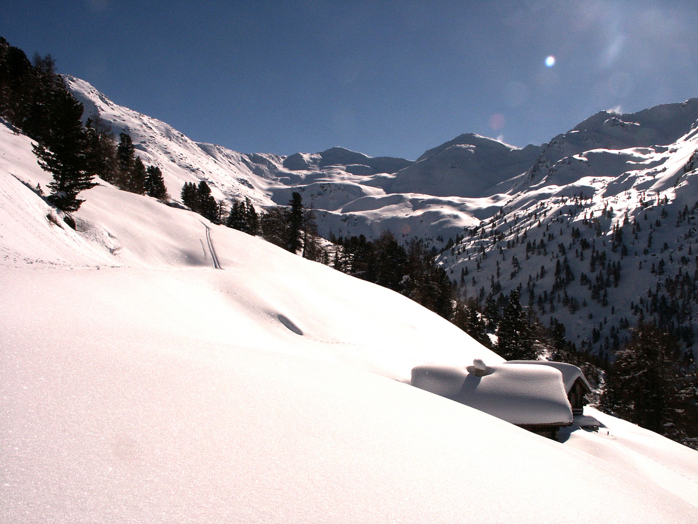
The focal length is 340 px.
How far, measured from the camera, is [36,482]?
209 centimetres

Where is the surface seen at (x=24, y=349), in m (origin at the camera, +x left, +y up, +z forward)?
(3.56, -0.96, 3.72)

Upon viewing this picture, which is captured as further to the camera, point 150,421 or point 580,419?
point 580,419

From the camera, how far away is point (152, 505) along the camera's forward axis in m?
2.16

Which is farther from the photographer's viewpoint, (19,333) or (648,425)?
(648,425)

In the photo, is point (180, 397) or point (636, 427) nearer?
point (180, 397)

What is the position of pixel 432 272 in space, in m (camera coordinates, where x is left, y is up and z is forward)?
(-12.66, -1.65, 51.38)

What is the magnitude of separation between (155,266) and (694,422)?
44716 millimetres

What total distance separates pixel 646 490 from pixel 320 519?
4756 mm

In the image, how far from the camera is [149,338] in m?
5.35

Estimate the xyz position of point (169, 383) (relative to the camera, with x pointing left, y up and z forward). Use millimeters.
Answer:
(2024, -1367, 3834)

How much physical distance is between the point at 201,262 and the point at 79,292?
43.7 ft

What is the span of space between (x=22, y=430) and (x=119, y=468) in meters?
0.82

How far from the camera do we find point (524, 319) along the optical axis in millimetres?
37719

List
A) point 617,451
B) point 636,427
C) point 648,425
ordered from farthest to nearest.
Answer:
1. point 648,425
2. point 636,427
3. point 617,451

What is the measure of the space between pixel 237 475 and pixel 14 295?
5745mm

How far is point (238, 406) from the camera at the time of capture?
12.3ft

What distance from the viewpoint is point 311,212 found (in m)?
45.1

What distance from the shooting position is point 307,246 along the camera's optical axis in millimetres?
47875

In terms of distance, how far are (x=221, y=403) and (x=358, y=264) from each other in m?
49.1

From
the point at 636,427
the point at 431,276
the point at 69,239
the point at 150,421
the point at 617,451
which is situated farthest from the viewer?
the point at 431,276

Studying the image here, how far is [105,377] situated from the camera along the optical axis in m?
3.53

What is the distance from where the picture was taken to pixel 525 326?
37.5 meters
